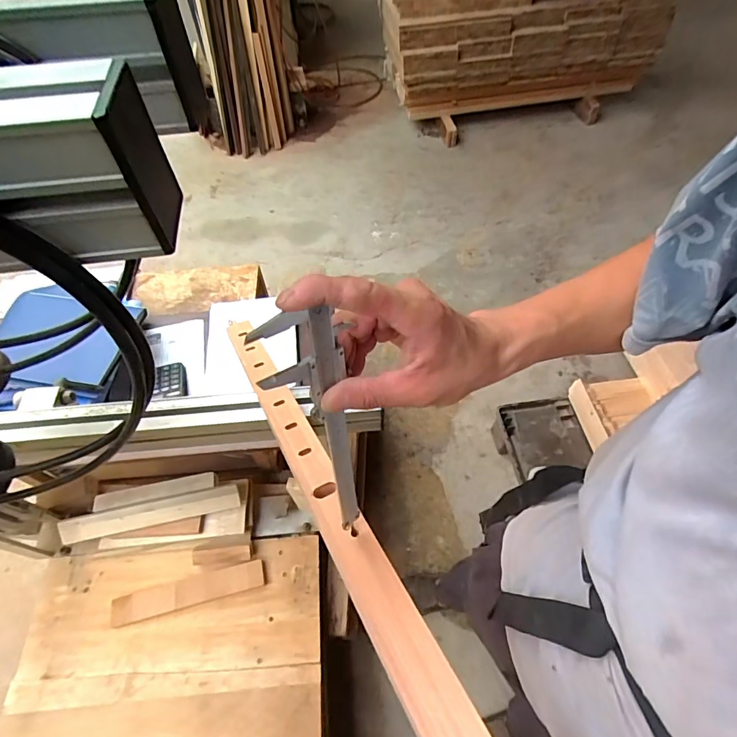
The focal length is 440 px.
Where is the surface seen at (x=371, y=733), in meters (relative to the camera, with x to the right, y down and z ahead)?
(0.007, 0.948, 1.135)

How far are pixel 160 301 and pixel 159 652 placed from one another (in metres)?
0.862

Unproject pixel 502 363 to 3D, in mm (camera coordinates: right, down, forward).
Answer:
(100, -3, 325)

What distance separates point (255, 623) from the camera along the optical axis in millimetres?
1018

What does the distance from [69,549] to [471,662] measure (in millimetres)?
1112

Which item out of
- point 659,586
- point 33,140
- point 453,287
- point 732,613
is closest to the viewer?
point 33,140

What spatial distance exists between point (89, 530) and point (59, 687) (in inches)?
12.89

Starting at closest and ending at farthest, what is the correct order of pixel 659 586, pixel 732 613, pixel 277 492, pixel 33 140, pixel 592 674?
pixel 33 140 → pixel 732 613 → pixel 659 586 → pixel 592 674 → pixel 277 492

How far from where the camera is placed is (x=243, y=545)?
42.74 inches

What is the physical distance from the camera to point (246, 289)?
48.38 inches

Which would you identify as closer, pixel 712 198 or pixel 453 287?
pixel 712 198

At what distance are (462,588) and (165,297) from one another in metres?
1.093

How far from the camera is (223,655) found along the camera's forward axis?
0.989 m

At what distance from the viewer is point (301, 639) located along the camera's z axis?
100.1 centimetres

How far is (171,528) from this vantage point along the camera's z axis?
3.535 feet

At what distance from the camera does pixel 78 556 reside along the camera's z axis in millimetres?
1123

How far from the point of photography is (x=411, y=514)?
1.408 meters

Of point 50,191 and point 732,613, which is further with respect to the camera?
point 732,613

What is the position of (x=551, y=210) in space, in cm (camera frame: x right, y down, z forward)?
(96.9, -83.2, 231.1)

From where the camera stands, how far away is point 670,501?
277mm

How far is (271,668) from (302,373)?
980 mm

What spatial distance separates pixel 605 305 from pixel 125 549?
1.211 m

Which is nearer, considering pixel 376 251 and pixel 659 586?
pixel 659 586
